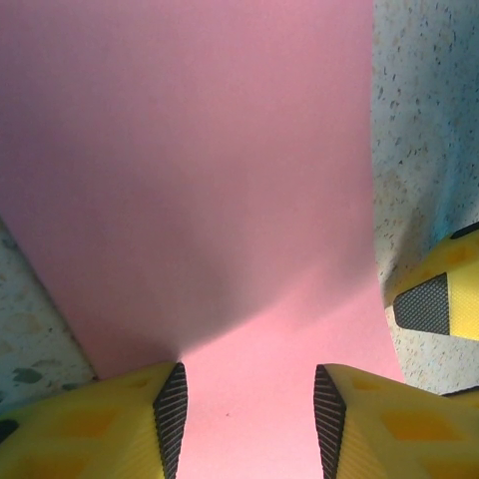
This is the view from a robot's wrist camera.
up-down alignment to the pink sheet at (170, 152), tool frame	Up: 53 millimetres
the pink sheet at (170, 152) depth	76 millimetres
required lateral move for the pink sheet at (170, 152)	Left
